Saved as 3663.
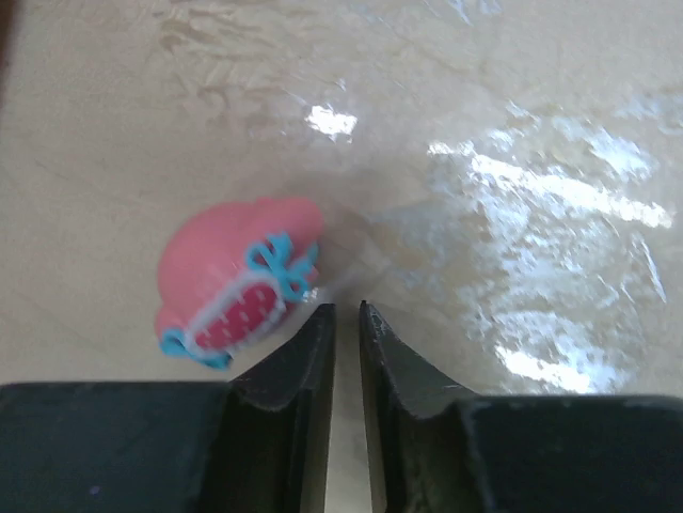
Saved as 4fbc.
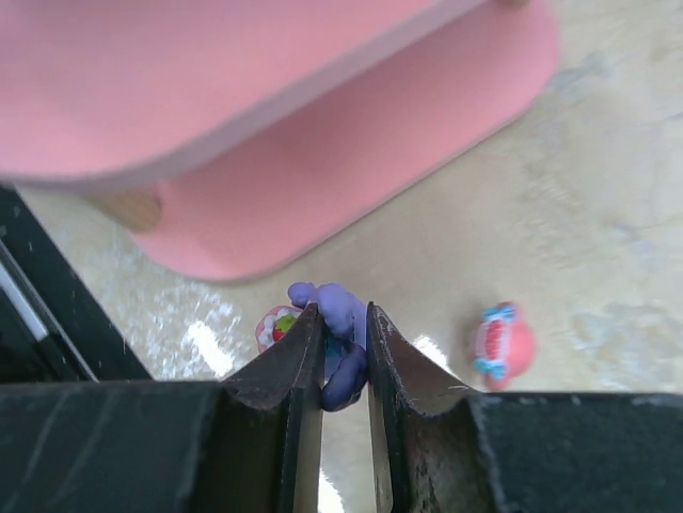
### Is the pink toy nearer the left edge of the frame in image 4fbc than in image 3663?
no

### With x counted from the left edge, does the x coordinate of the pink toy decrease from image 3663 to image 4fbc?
no

